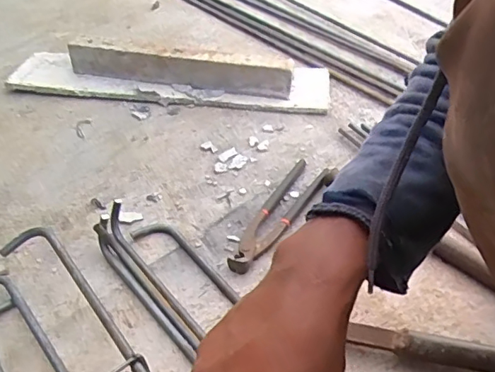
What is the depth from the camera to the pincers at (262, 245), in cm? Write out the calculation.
Opposite edges: (326, 168), (231, 271)
True size across the line of sight ≈ 18.3 cm
Apparent size = sqrt((326 - 231)^2 + (271 - 168)^2) = 140 px
Focal length ≈ 520 px
Depth = focal length * true size / apparent size = 520 * 18.3 / 140 = 68.0 cm
